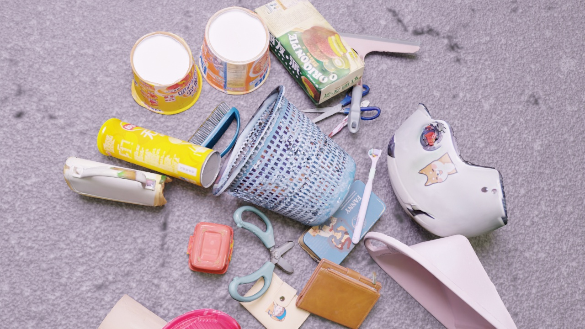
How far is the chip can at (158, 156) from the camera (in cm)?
75.2
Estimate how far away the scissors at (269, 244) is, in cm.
75.3
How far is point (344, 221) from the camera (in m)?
0.79
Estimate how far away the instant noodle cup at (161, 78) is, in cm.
80.0
